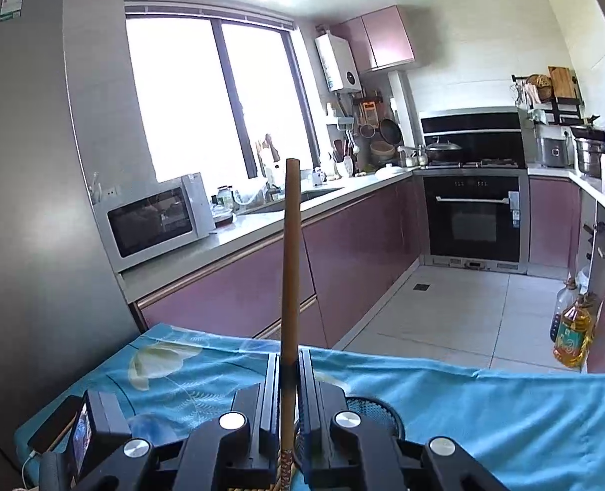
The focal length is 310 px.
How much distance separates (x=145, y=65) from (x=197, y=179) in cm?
90.6

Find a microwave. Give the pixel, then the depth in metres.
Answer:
[157, 219], 0.974 metres

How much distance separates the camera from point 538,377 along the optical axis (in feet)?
0.92

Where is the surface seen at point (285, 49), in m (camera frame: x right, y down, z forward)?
(-0.114, -1.668, 2.201)

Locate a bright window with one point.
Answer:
(214, 97)

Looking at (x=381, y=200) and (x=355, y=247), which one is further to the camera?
(x=381, y=200)

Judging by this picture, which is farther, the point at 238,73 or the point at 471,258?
the point at 471,258

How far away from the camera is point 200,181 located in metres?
1.12

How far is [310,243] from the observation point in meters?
1.32

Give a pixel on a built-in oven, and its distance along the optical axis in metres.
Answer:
(474, 221), 2.037 metres

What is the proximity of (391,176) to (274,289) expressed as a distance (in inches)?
49.17

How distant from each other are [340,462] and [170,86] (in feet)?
6.09

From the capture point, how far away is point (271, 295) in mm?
1143

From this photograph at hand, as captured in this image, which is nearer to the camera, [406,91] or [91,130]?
[91,130]

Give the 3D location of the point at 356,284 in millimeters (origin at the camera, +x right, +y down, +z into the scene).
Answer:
(293, 206, 1637)

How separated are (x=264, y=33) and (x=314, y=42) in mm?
461

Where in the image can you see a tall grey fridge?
[9,191]

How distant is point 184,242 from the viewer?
1.04 meters

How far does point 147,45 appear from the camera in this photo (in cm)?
130.4

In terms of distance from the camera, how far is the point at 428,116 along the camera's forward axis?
2373mm

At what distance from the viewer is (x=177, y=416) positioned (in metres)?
0.36
